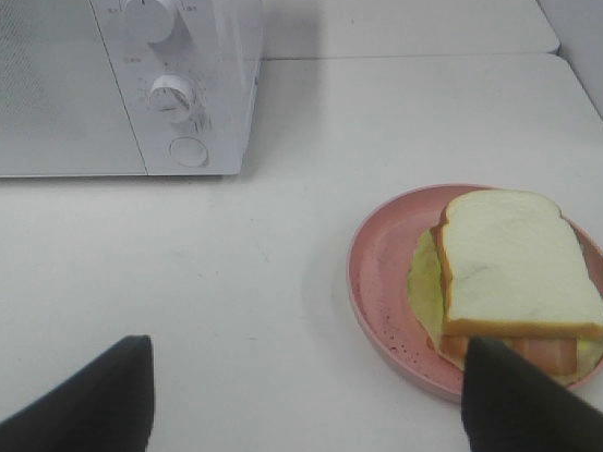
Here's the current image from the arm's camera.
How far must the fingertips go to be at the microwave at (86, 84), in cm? 42.7 centimeters
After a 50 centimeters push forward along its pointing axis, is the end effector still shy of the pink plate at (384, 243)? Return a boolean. false
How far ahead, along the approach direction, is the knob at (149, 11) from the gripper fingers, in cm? 33.4 centimeters
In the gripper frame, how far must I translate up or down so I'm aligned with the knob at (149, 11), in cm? 8.1 centimeters up
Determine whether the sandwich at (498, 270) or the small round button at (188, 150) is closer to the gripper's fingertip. the sandwich
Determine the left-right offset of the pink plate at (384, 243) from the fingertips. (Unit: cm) 7.2 centimeters to the right
